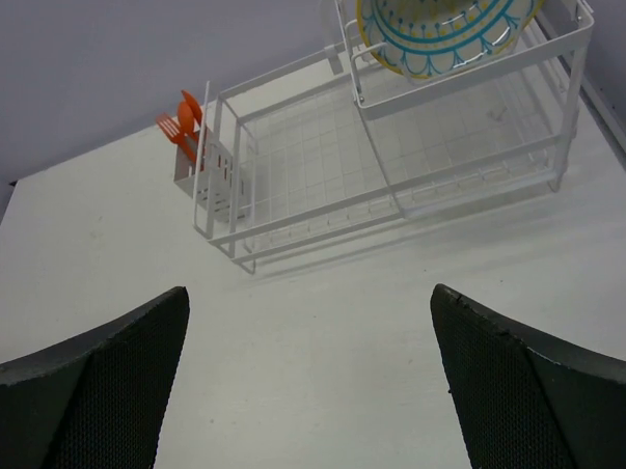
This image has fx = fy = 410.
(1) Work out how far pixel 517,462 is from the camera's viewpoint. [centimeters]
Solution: 8.9 cm
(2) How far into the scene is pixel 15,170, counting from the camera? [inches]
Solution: 37.5 in
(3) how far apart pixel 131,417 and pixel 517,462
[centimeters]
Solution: 9.3 cm
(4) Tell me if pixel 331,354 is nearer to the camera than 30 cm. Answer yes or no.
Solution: No
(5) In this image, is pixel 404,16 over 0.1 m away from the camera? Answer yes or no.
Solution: Yes
